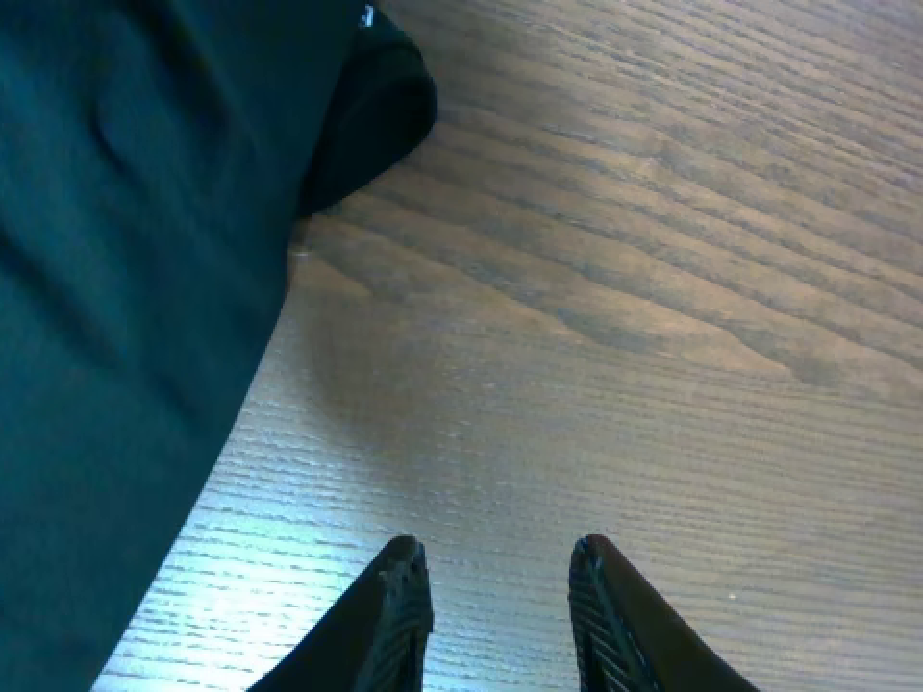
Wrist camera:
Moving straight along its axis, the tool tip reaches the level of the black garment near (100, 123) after 9.8cm.
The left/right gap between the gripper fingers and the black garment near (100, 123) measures 10.3cm left.
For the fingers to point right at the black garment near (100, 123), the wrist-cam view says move up.
